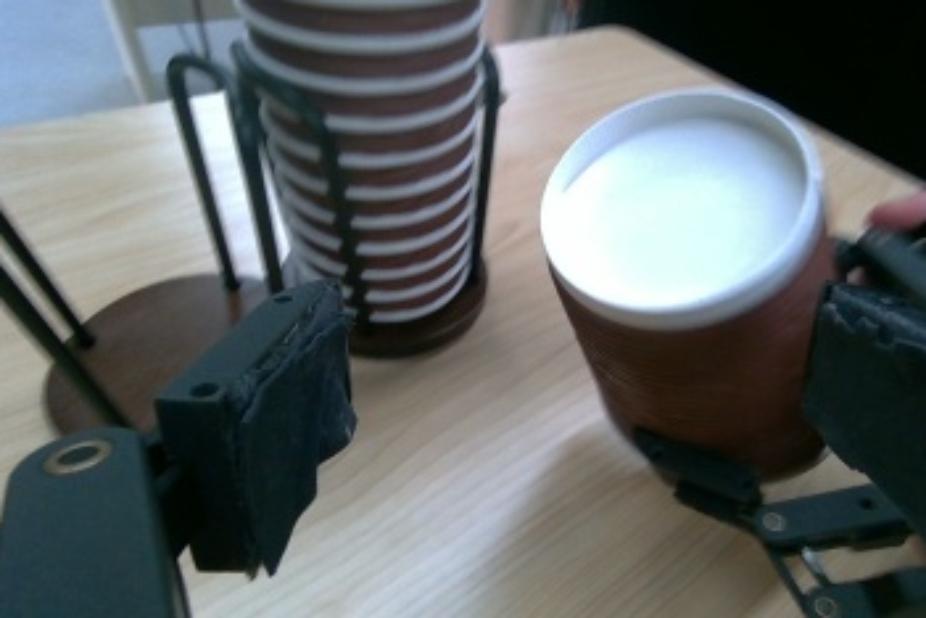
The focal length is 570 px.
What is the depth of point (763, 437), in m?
0.158
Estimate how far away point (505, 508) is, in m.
0.229
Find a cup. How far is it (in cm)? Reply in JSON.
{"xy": [684, 228], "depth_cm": 13.0}
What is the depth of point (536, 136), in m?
0.451
